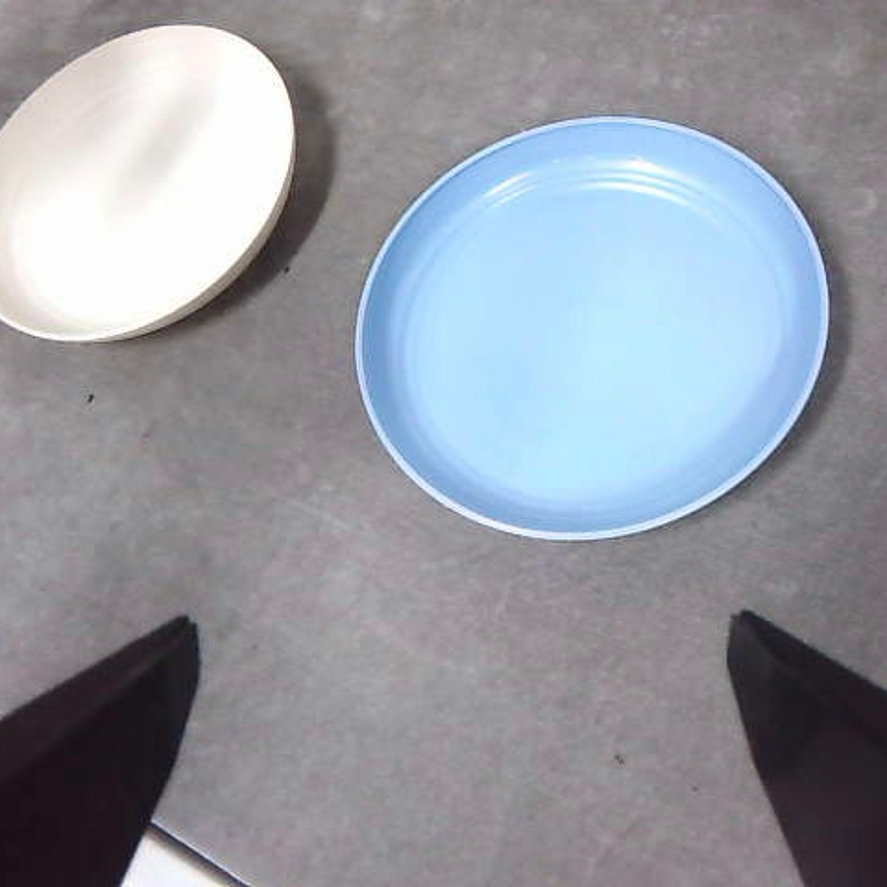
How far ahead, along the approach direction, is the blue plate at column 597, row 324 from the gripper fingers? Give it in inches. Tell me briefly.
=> 10.5 in.
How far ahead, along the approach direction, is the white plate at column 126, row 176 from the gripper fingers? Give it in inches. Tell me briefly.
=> 15.7 in.
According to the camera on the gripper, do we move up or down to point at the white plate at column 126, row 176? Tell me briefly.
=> Up in the wrist-cam view.
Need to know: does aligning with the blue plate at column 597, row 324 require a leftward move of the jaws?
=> no
